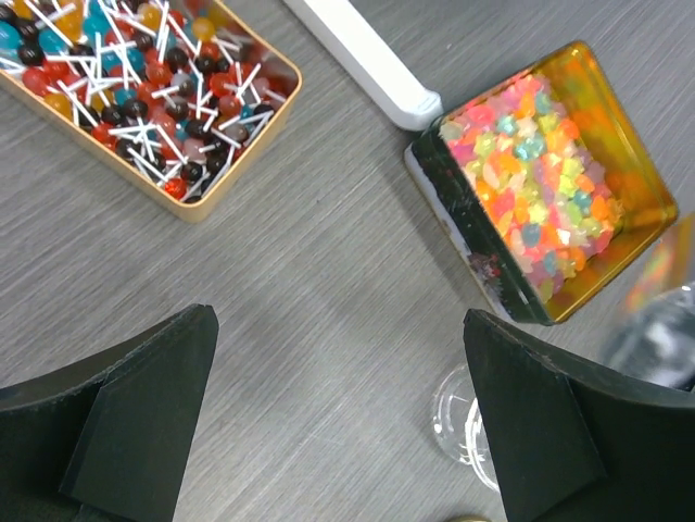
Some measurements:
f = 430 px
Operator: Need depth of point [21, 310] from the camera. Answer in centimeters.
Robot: 24.7
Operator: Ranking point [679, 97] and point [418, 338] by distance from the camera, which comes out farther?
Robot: point [679, 97]
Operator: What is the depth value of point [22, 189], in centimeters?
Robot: 25.4
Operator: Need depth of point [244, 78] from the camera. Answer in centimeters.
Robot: 28.1
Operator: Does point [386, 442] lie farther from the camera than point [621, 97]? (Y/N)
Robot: N
